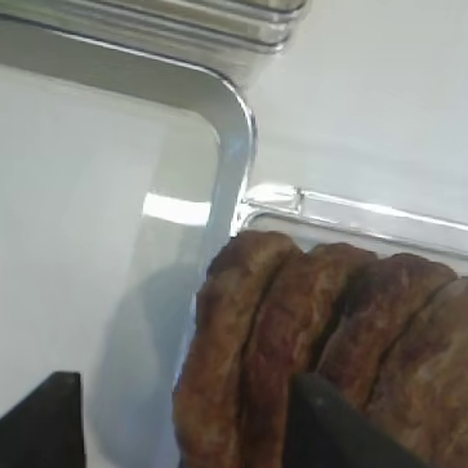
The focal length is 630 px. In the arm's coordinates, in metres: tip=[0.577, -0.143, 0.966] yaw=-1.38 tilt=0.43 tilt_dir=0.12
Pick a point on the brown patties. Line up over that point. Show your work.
Brown patties: pixel (353, 350)
Where the gripper would land: (178, 387)
Error right in the picture: about 0.055 m
Error up in the picture: about 0.011 m
Picture right, in the arm's axes = (cos(yaw), sin(yaw)) = (cos(-1.38), sin(-1.38)) = (0.190, -0.982)
Picture up, in the arm's axes = (-sin(yaw), cos(yaw)) = (0.982, 0.190)
Move = error right * picture right + error up * picture up = 0.055 * (0.190, -0.982) + 0.011 * (0.982, 0.190) = (0.021, -0.052) m
Goal = tip + move = (0.577, -0.143) + (0.021, -0.052) = (0.598, -0.195) m
Distance to move = sqrt(0.021^2 + (-0.052)^2) = 0.056 m
Lined up to begin with (within 0.02 m)? 0.056 >= 0.02, so no
